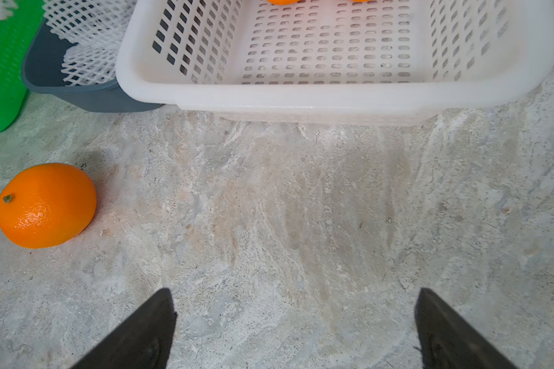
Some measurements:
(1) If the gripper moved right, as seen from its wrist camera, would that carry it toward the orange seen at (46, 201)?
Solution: no
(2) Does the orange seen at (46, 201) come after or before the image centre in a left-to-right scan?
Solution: before
